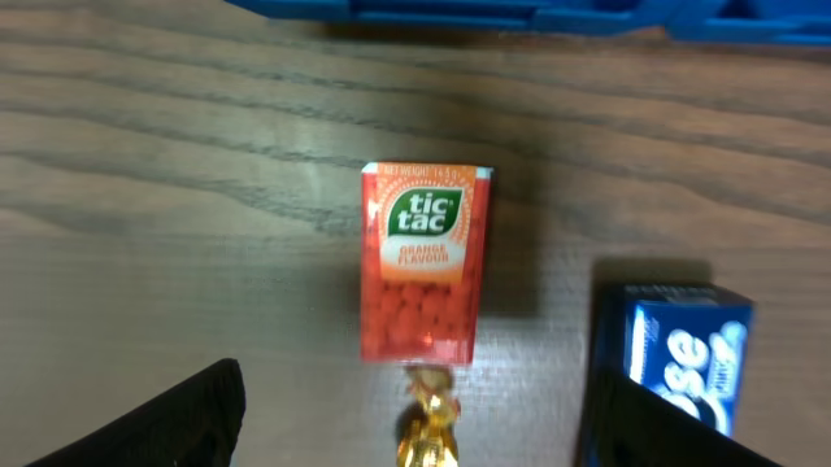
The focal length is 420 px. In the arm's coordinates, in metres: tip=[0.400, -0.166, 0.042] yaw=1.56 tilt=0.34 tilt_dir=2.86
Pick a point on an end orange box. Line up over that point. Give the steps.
End orange box: pixel (426, 260)
Going straight down, the gripper lands at: (404, 330)
Gap right in the image ≈ 0.007 m
Gap up in the image ≈ 0.023 m
Image right, in the arm's axes = (cos(yaw), sin(yaw)) = (cos(1.56), sin(1.56)) = (0.011, 1.000)
Image up, in the arm's axes = (-sin(yaw), cos(yaw)) = (-1.000, 0.011)
Move = gap right × image right + gap up × image up = 0.007 × (0.011, 1.000) + 0.023 × (-1.000, 0.011) = (-0.023, 0.007) m
Goal = tip + move = (0.400, -0.166) + (-0.023, 0.007) = (0.377, -0.159) m
Length of the move = √((-0.023)² + 0.007²) = 0.024 m
Lined up before moving (within 0.02 m)? 0.024 ≥ 0.02, so no
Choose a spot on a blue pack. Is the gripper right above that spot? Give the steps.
Blue pack: pixel (675, 357)
Going straight down, the gripper lands at: (404, 330)
Gap right in the image ≈ 0.081 m
Gap up in the image ≈ -0.004 m
Image right, in the arm's axes = (cos(yaw), sin(yaw)) = (cos(1.56), sin(1.56)) = (0.011, 1.000)
Image up, in the arm's axes = (-sin(yaw), cos(yaw)) = (-1.000, 0.011)
Move = gap right × image right + gap up × image up = 0.081 × (0.011, 1.000) + (-0.004) × (-1.000, 0.011) = (0.005, 0.081) m
Goal = tip + move = (0.400, -0.166) + (0.005, 0.081) = (0.405, -0.085) m
Length of the move = √(0.005² + 0.081²) = 0.081 m
Lined up (within 0.02 m)? 0.081 ≥ 0.02, so no
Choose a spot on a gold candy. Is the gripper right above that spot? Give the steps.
Gold candy: pixel (431, 422)
Going straight down, the gripper lands at: (404, 330)
Gap right in the image ≈ 0.010 m
Gap up in the image ≈ -0.038 m
Image right, in the arm's axes = (cos(yaw), sin(yaw)) = (cos(1.56), sin(1.56)) = (0.011, 1.000)
Image up, in the arm's axes = (-sin(yaw), cos(yaw)) = (-1.000, 0.011)
Move = gap right × image right + gap up × image up = 0.010 × (0.011, 1.000) + (-0.038) × (-1.000, 0.011) = (0.038, 0.010) m
Goal = tip + move = (0.400, -0.166) + (0.038, 0.010) = (0.438, -0.156) m
Length of the move = √(0.038² + 0.010²) = 0.039 m
Lined up (within 0.02 m)? 0.039 ≥ 0.02, so no
